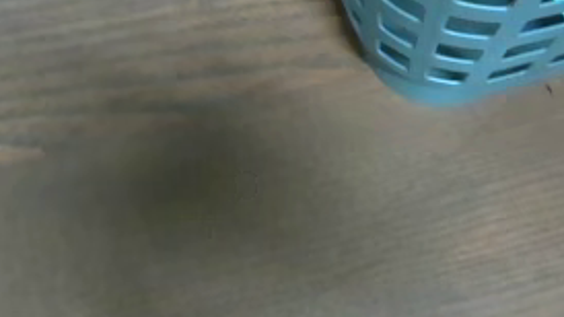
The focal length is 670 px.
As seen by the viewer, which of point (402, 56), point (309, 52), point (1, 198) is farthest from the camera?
point (309, 52)

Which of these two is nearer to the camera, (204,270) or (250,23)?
(204,270)

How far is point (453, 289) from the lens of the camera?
30.8cm

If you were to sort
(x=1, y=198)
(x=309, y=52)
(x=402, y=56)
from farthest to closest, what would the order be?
(x=309, y=52), (x=1, y=198), (x=402, y=56)

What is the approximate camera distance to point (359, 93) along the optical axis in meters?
0.35

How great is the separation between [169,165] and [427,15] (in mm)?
149

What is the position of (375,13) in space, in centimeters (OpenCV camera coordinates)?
(3.9, -6.0, 27.3)

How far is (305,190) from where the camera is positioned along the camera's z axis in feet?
1.07

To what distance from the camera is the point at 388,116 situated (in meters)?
0.34

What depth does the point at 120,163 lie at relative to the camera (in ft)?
1.09

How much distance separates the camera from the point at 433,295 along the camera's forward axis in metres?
0.31

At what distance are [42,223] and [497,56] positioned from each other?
8.64 inches

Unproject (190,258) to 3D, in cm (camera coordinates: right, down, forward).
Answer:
(-4.2, 4.6, 31.3)

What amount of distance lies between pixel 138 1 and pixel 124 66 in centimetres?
4.2

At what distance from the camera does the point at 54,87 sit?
347 millimetres

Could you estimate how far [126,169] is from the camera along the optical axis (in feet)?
1.08

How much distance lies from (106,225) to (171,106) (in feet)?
0.23

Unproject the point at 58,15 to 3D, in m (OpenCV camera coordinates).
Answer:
(-0.121, -0.078, 0.365)

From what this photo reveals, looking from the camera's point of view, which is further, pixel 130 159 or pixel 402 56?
pixel 130 159

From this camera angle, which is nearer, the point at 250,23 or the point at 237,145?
the point at 237,145

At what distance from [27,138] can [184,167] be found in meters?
0.08

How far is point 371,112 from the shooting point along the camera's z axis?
343mm

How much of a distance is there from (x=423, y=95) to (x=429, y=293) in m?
0.10
